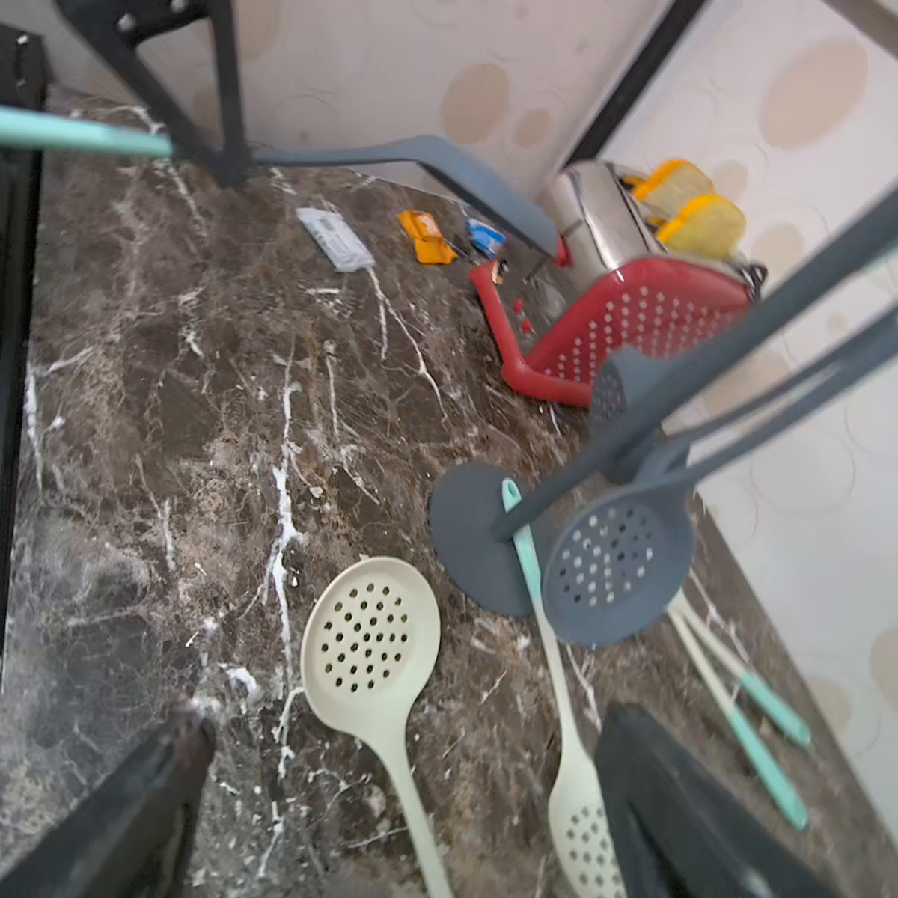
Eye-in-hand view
> Estimate the distance from the fingertips to the grey skimmer at (460, 180). Use inches. Round it. Just the number.
9
> Tell me which way, left or right, the TCP should go for the cream skimmer at (369, 634).
left
> Relative to where the hand is now, is the kitchen utensil rack at (703, 375) left or right?
right
